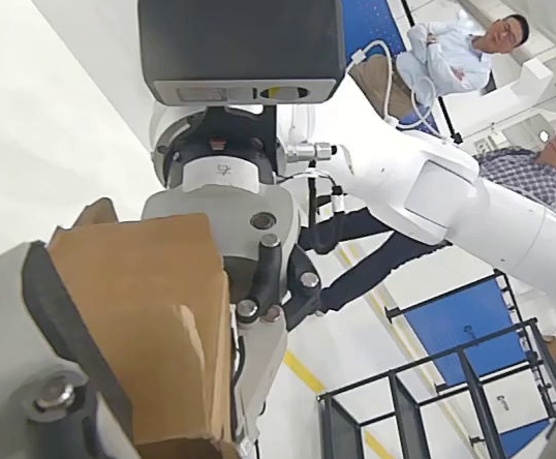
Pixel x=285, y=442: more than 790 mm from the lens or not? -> yes
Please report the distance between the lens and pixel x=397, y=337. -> 3915 mm
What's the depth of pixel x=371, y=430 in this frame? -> 2722 mm
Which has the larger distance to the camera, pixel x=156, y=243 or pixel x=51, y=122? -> pixel x=51, y=122
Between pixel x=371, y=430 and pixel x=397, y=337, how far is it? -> 1299 mm
